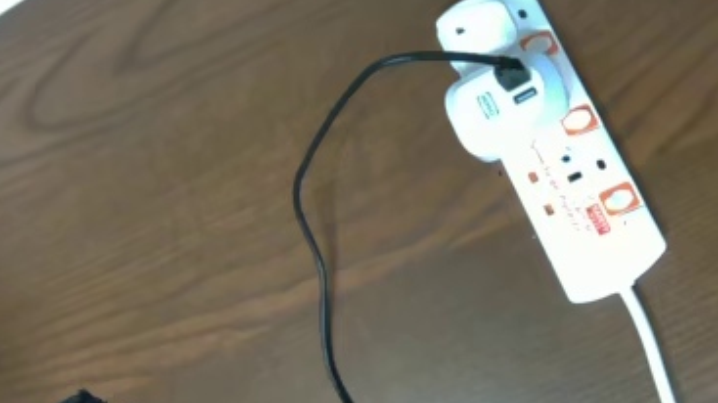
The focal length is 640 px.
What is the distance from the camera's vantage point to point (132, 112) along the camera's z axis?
0.52 meters

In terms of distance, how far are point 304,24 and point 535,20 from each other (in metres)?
0.17

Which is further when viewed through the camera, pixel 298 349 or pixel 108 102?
pixel 108 102

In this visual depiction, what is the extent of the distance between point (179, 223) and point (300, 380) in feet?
0.50

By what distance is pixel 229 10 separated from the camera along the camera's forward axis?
50.1 centimetres

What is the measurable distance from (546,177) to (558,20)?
0.367ft

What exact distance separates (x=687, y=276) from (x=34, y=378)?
49.5cm

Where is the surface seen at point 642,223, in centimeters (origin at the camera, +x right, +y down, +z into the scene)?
(16.6, 1.3, 36.0)

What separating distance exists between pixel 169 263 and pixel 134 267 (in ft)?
0.11

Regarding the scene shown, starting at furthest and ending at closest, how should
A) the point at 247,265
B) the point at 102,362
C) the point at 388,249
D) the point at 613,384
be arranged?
the point at 102,362 > the point at 247,265 > the point at 388,249 > the point at 613,384

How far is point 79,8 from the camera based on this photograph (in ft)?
1.81

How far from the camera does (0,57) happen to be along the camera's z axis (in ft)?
1.89

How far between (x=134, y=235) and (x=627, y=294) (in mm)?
365

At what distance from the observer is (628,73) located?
1.288 ft

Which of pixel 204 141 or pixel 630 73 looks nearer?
pixel 630 73

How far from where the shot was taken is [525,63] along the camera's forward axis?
0.36 metres

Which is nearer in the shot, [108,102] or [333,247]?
[333,247]

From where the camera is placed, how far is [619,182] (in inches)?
14.46

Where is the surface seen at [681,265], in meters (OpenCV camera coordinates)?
(0.196, 0.038, 0.370)

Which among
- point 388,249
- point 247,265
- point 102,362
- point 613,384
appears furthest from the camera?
point 102,362

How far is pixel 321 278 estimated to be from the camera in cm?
45.0

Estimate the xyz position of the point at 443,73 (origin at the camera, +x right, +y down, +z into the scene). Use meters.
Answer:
(0.059, -0.089, 0.436)

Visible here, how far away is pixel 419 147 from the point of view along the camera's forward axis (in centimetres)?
43.6
